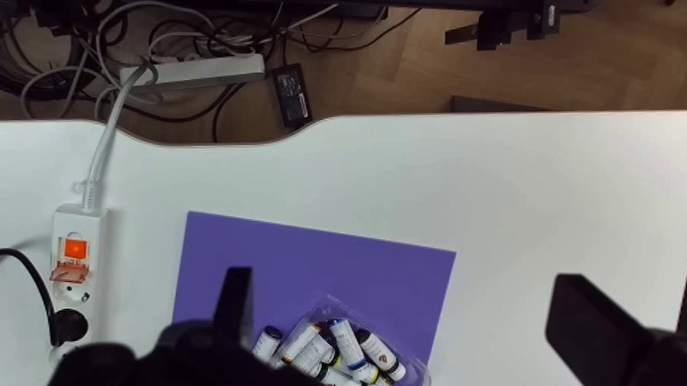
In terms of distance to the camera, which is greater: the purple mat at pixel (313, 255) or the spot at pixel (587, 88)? spot at pixel (587, 88)
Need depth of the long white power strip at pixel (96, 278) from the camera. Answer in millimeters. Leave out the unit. 573
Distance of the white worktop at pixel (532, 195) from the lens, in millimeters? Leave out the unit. 687
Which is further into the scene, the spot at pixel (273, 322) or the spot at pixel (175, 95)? spot at pixel (175, 95)
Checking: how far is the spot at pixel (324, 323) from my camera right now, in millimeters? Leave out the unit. 659
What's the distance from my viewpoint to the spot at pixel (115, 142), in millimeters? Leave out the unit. 581
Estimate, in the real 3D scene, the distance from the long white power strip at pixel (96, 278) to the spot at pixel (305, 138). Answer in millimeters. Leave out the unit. 275
